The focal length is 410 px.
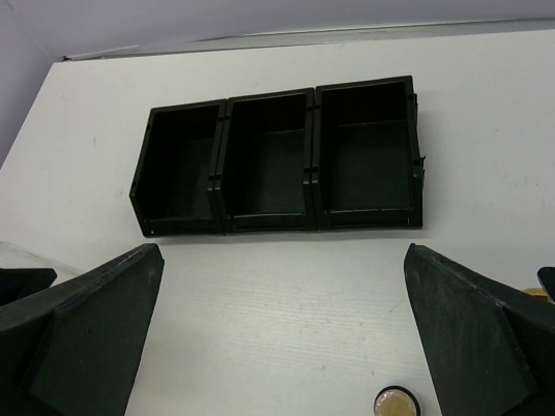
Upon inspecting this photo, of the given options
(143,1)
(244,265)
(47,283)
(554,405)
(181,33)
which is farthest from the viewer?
(181,33)

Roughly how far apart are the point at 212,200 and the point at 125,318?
1.298ft

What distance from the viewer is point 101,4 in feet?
2.365

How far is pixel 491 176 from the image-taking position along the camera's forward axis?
0.488m

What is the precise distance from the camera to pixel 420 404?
0.413 m

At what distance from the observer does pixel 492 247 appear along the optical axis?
1.489 ft

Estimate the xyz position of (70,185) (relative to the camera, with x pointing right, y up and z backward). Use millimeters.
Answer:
(-345, 37, -680)

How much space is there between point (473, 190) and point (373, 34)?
0.312 m

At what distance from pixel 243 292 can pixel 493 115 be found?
1.289 ft

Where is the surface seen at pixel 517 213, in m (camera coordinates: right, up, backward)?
(0.274, -0.006, -0.461)

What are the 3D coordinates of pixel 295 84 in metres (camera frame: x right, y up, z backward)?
(0.029, 0.194, -0.635)

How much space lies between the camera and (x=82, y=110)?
2.472ft

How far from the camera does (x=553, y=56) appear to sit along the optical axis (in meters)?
0.529

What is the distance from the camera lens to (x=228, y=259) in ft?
1.773

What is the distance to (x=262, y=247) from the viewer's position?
0.534 meters

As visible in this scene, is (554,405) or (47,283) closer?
(554,405)

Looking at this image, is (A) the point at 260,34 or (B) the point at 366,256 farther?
(A) the point at 260,34

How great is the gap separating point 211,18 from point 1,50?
1.366 ft

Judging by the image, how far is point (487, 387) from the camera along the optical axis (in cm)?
8.7

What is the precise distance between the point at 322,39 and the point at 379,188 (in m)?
0.298

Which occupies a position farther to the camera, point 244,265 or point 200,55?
point 200,55

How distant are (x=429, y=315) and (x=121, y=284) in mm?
91

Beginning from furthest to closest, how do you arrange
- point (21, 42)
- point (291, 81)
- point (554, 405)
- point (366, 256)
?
point (21, 42) → point (291, 81) → point (366, 256) → point (554, 405)
